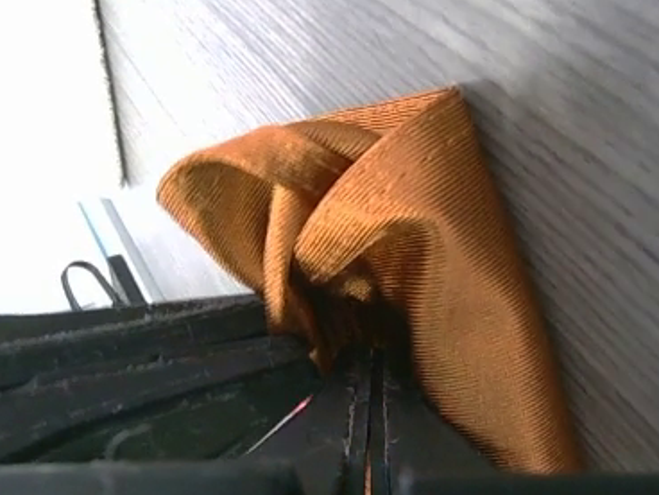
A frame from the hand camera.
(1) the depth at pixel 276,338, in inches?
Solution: 4.6 in.
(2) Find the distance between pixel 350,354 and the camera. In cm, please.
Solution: It's about 13.1 cm away.
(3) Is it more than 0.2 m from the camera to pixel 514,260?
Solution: no
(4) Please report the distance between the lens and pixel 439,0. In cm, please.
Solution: I'd estimate 10.6 cm.
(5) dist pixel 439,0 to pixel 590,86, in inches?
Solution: They're about 1.2 in apart.
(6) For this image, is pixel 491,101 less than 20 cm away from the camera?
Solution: yes
